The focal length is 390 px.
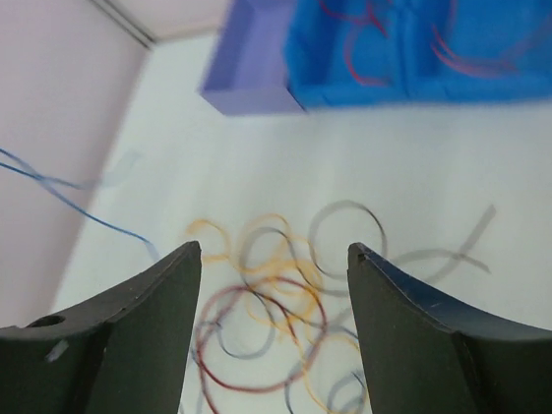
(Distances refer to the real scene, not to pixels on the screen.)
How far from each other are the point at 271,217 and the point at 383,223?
0.162 meters

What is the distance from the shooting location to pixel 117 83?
0.870 m

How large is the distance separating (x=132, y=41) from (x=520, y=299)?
905 mm

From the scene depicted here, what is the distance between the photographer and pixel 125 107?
892mm

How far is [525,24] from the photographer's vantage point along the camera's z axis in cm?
45.5

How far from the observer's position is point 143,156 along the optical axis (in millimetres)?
754

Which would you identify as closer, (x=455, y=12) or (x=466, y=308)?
(x=466, y=308)

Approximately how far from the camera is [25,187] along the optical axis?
73.4 cm

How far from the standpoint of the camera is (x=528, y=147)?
0.413 metres

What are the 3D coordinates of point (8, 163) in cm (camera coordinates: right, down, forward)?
(-49.8, -8.0, 70.8)

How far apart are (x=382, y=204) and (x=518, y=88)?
18.8 cm

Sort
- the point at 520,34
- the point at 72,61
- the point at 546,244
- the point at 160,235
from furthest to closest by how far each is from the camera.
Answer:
1. the point at 72,61
2. the point at 160,235
3. the point at 520,34
4. the point at 546,244

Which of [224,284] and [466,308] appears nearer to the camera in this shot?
[466,308]

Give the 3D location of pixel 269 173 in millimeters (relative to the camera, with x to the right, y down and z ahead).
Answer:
(-10, -50, 582)

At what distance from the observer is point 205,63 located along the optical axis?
0.752m

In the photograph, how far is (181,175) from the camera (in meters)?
0.679

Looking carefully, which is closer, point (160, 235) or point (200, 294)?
point (200, 294)

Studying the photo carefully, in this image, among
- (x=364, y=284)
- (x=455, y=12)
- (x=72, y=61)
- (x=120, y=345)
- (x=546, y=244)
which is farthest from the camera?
(x=72, y=61)

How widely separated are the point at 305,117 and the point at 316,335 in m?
0.314

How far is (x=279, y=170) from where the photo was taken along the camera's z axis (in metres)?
0.573

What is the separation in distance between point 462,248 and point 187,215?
1.369 feet

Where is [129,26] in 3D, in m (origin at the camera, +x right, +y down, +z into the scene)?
(-0.329, -0.407, 0.858)

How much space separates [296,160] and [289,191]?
47 mm
